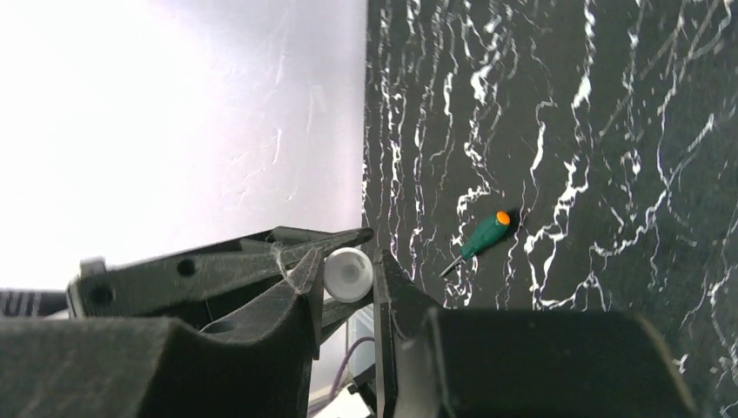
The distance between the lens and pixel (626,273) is 33.3 cm.
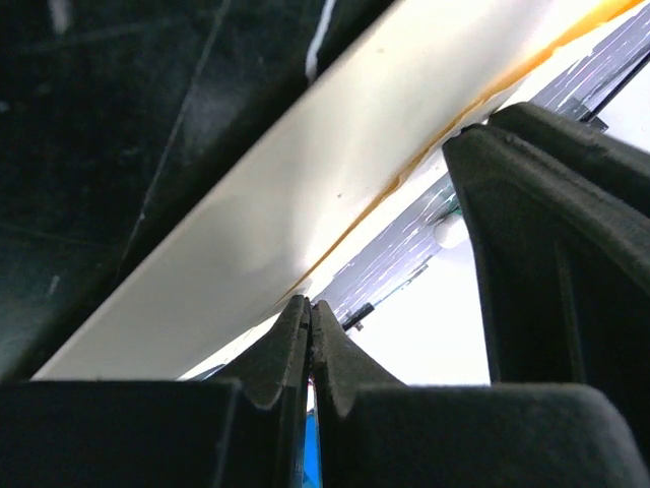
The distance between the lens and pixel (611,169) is 9.7 cm.
